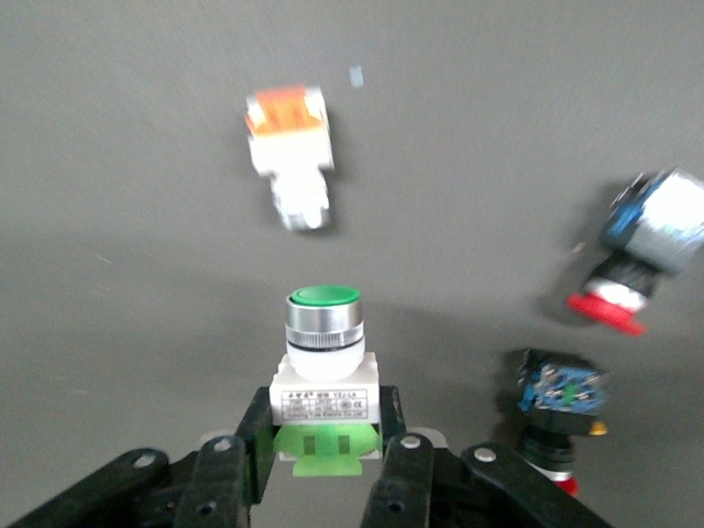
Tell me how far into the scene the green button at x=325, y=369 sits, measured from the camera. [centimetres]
Roughly 14.5 cm from the viewpoint.

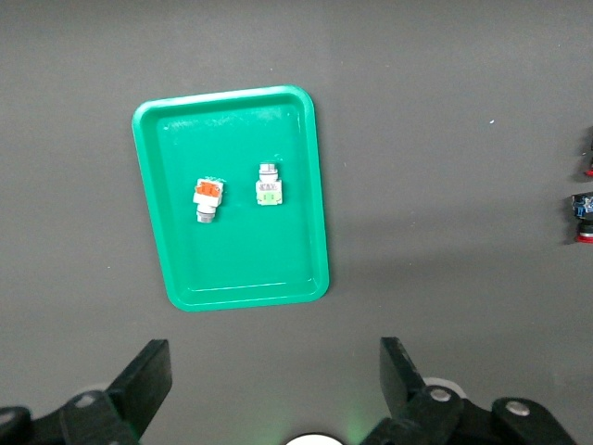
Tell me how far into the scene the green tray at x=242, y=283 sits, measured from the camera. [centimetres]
Roughly 60.3 cm from the viewpoint.

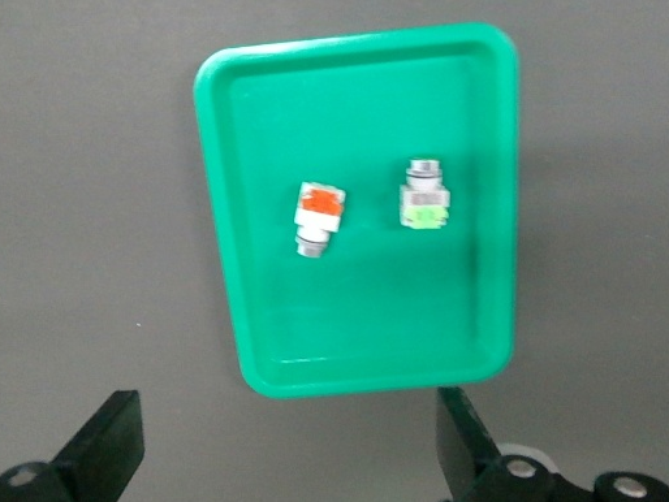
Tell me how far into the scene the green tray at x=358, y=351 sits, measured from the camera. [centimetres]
Roughly 52.1 cm from the viewpoint.

